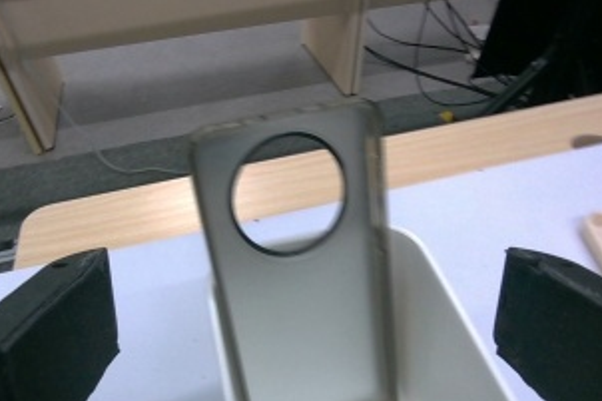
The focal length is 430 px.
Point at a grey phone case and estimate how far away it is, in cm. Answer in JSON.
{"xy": [303, 300], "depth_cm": 19.5}
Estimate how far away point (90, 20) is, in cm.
135.5
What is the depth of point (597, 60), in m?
1.211
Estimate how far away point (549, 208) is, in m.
0.340
